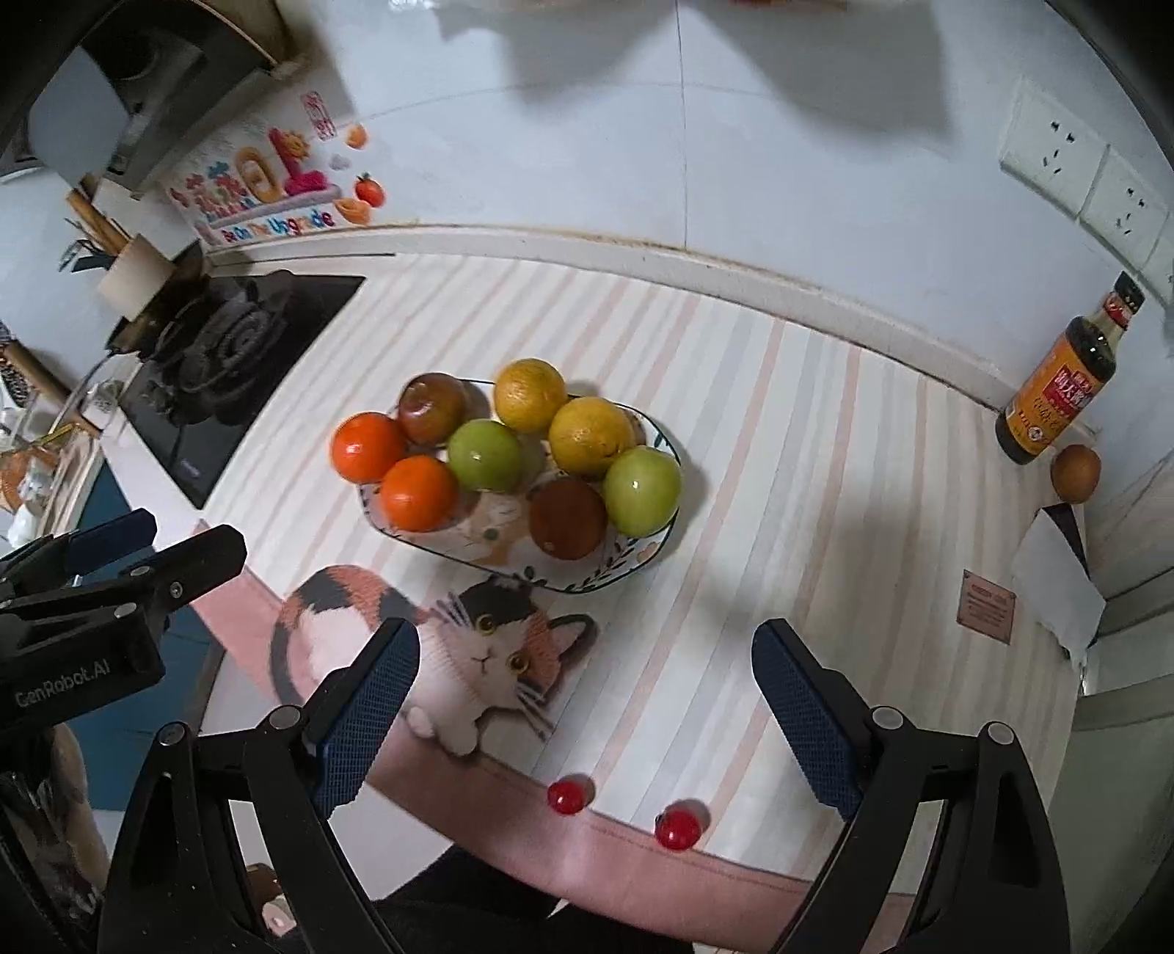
1. width of the smooth green round fruit seen at (642, 485)?
Options: 5.0 cm | 8.6 cm | 14.6 cm | 24.9 cm
5.0 cm
2. Say the depth of the smooth green round fruit seen at (642, 485).
Options: 11.2 cm | 28.8 cm | 17.9 cm | 7.0 cm
28.8 cm
3. Which one is deeper in the image, the plate or the black gas stove?
Options: the plate | the black gas stove
the black gas stove
